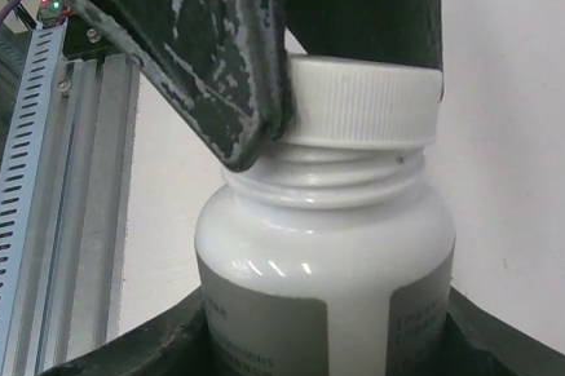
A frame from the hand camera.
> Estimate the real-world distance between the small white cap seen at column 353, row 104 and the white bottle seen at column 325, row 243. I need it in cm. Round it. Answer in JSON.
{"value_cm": 2}
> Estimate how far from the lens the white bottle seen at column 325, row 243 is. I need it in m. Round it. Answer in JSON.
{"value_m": 0.08}
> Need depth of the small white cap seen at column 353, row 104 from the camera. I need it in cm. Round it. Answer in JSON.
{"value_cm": 7}
